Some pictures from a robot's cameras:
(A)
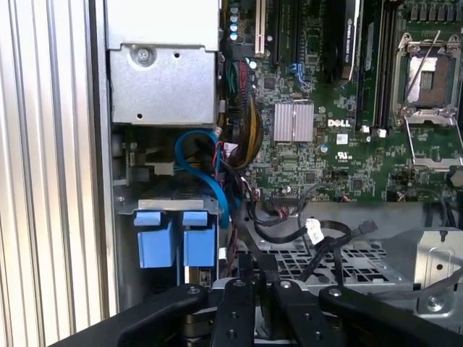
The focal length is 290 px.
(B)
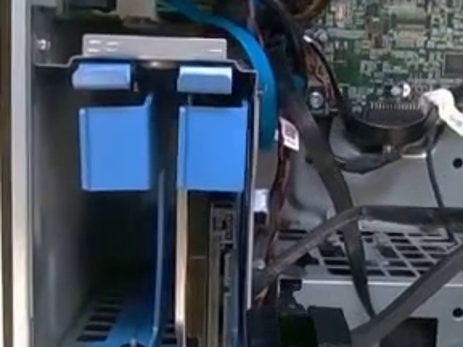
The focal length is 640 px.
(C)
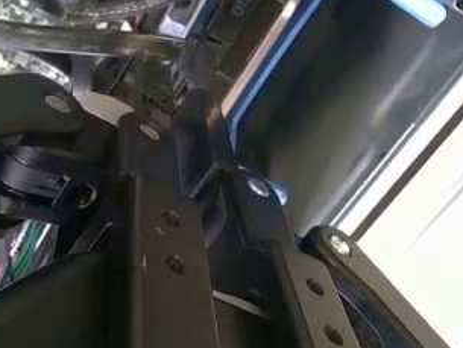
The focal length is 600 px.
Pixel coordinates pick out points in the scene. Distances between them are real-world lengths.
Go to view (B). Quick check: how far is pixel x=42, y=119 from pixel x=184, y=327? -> Roughly 84 mm.
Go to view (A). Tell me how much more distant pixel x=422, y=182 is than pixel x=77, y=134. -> Roughly 174 mm.
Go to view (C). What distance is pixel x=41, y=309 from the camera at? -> Roughly 75 mm.
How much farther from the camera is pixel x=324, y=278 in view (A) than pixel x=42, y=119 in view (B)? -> 60 mm.
